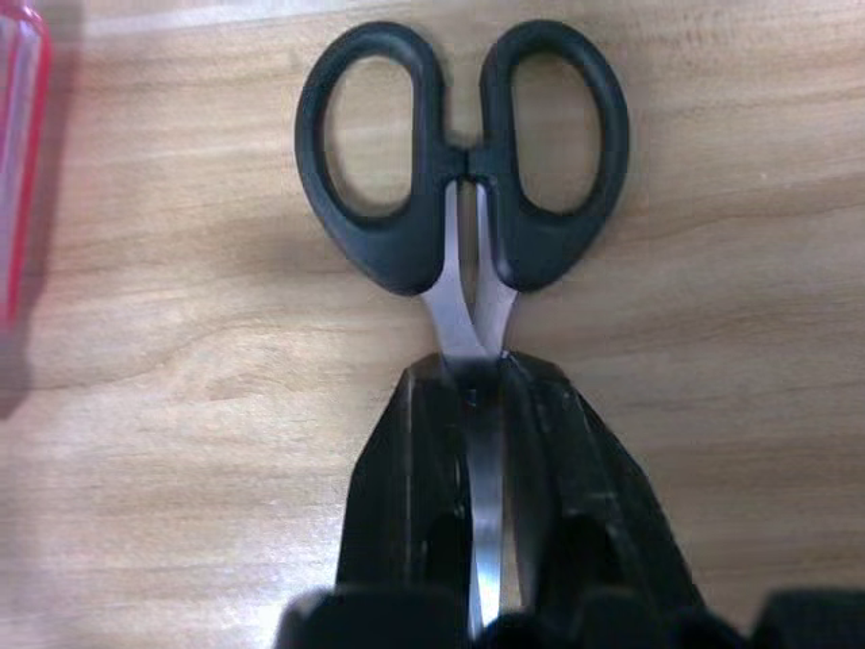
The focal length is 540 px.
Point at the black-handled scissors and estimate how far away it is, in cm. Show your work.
Location: (530, 244)
Opposite edges: (351, 260), (595, 49)
Size in the image = √((595 − 351)² + (260 − 49)²) = 323 px
Actual size ≈ 6.3 cm
Distance from the camera = focal length × actual size ÷ size in the image = 540 × 6.3 ÷ 323 = 10.5 cm
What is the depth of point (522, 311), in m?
0.106
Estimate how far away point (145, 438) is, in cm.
11.4
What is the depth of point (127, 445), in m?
0.114
